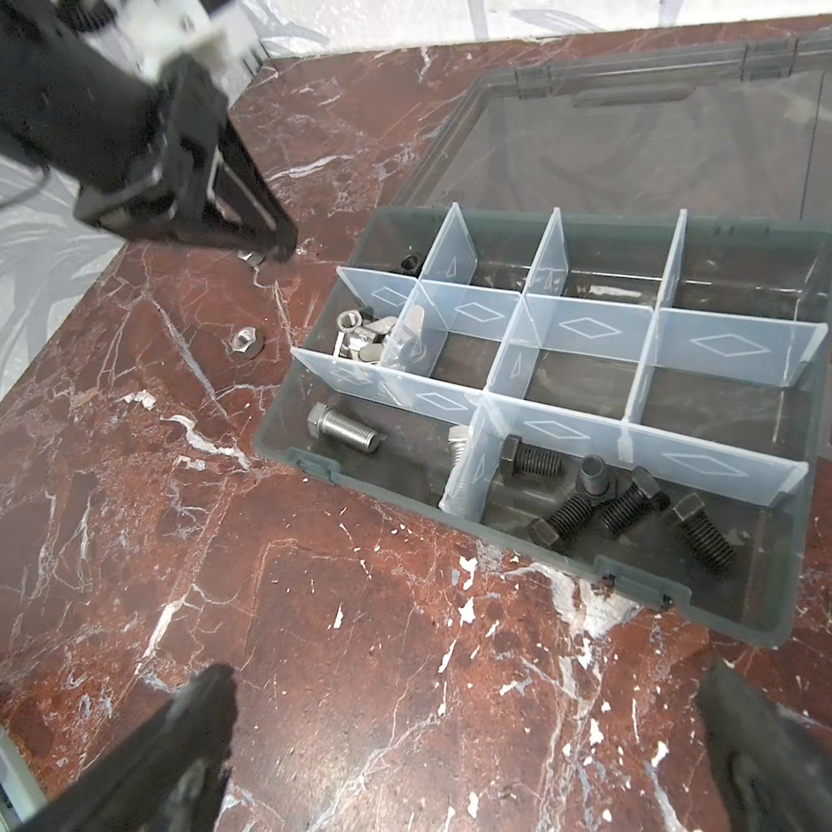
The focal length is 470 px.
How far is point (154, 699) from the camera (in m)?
0.31
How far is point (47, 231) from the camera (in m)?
0.58
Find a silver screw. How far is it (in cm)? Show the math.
Position in the image: (343, 428)
Opposite edges: (307, 416), (379, 444)
Apparent size = sqrt((379 - 307)^2 + (444 - 416)^2) = 77 px
True size: about 5.6 cm
Depth = focal length * true size / apparent size = 470 * 5.6 / 77 = 34.2 cm
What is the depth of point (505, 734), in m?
0.23
